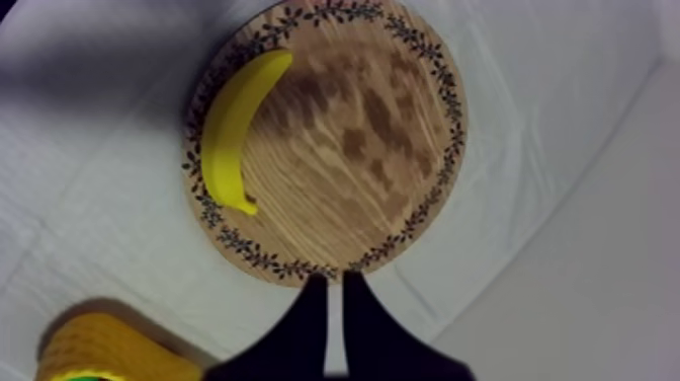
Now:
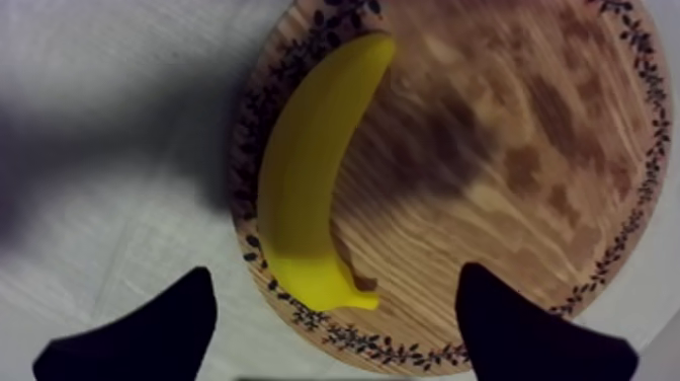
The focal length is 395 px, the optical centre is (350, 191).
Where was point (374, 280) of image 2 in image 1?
[255, 199]
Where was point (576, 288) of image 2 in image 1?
[389, 236]
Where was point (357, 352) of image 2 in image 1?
[237, 252]
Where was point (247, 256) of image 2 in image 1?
[184, 166]
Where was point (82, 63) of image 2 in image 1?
[113, 24]
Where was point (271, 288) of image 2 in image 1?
[193, 190]
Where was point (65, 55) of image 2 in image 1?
[102, 15]
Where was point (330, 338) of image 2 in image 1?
[221, 237]
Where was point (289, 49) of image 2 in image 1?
[237, 48]
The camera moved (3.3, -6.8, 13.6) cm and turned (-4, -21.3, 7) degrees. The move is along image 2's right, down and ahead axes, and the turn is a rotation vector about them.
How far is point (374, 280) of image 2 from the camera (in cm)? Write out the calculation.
Same point in image 1: (255, 199)
Lens distortion: small
With the camera's turn undone = (255, 199) rotated by (4, 21.3, -7) degrees = (404, 174)
Parallax in y = 174 - 280 = -106 px
Pixels from centre = 174 - 191 = -17 px
Depth = (focal length * move down - pixels from centre * move ahead) / parallax = (395 * (-6.8) - (-17) * 13.6) / (-106) = (-2686 - (-231.2)) / (-106) = -2454.8 / (-106) = 23.2 cm
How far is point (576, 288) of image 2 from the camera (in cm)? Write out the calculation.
Same point in image 1: (389, 236)
Lens distortion: too large to triangulate
Depth by eye ~ 26.0 cm
